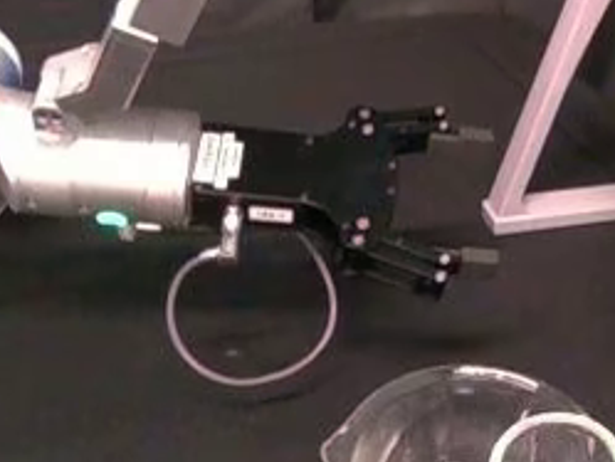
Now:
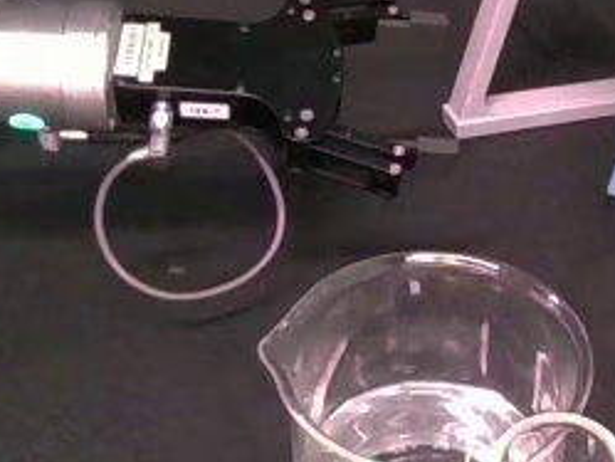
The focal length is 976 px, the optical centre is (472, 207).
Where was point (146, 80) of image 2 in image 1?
[221, 186]
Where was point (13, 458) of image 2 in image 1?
out of view
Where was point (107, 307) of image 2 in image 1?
[170, 386]
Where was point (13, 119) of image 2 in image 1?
[100, 216]
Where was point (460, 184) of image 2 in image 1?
[498, 282]
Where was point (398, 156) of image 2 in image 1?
[444, 264]
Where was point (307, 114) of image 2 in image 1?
[363, 223]
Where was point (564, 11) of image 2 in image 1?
[599, 107]
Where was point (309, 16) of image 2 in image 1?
[368, 129]
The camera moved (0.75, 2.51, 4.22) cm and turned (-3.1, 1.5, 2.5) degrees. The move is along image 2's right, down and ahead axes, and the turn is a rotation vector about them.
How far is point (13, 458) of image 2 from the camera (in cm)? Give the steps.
Match in image 1: out of view, so can't triangulate
Estimated depth ≈ 38.6 cm
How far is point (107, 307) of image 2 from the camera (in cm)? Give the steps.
Match in image 1: (170, 386)
Lens distortion: small
Corrected for the turn = (170, 386) rotated by (3.1, -1.5, -2.5) degrees = (152, 347)
Parallax in x = 152 - 107 = 45 px
Pixels from centre = 152 - 472 = -320 px
Depth = (focal length * move right - pixels from centre * move ahead) / parallax = (976 * 0.75 - (-320) * 4.22) / 45 = (732 - (-1350.4)) / 45 = 2082.4 / 45 = 46.3 cm
